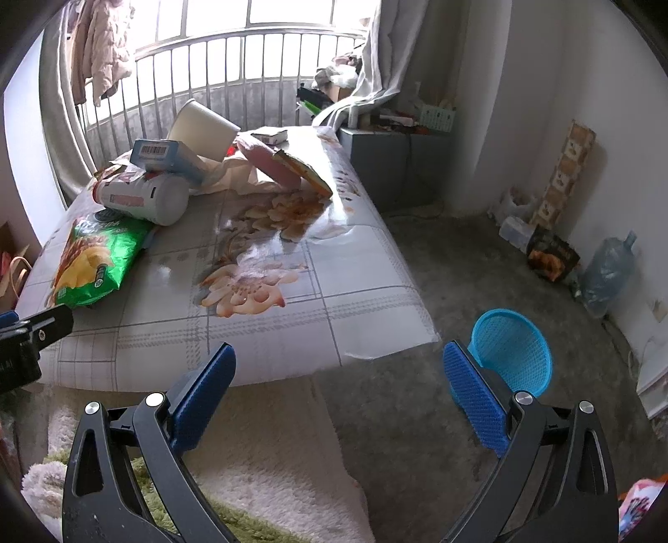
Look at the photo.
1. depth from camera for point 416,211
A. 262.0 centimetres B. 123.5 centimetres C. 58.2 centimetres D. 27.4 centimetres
B. 123.5 centimetres
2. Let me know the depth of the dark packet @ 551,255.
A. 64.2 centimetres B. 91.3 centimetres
B. 91.3 centimetres
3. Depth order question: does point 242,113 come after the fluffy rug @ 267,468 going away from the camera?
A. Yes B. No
A. Yes
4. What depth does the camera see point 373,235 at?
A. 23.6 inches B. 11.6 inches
B. 11.6 inches
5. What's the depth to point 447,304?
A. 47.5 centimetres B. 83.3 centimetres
B. 83.3 centimetres
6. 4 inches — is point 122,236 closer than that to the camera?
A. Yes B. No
B. No
